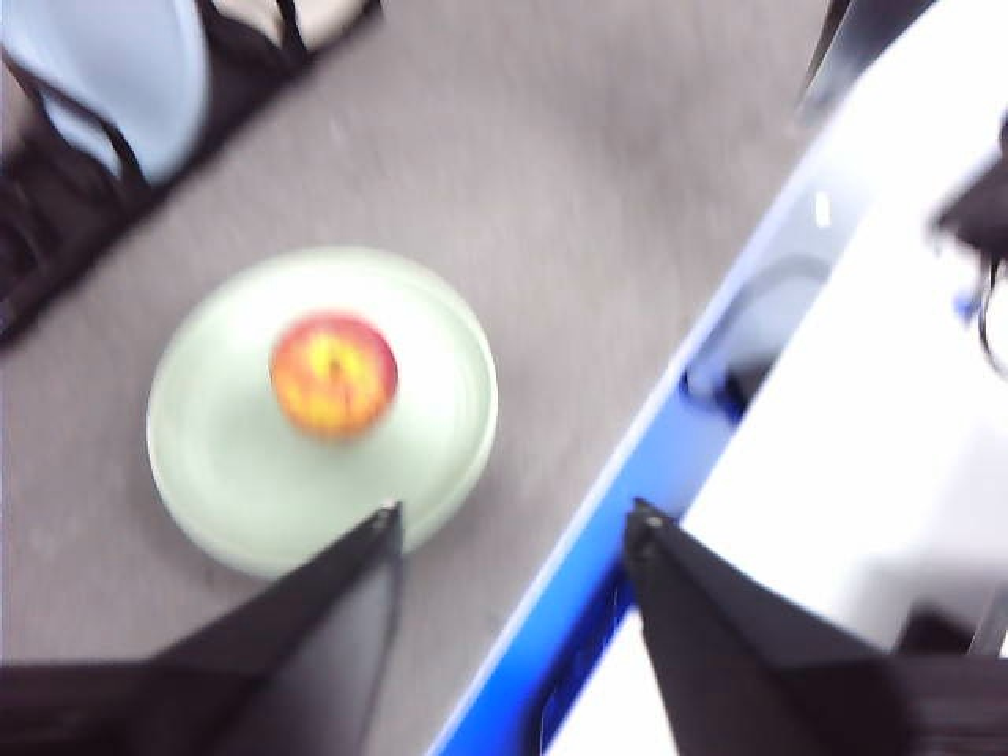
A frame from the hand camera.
true width of the apple: 66 millimeters
the plate at pixel (238, 474) distance from the apple at pixel (333, 374): 97 millimeters
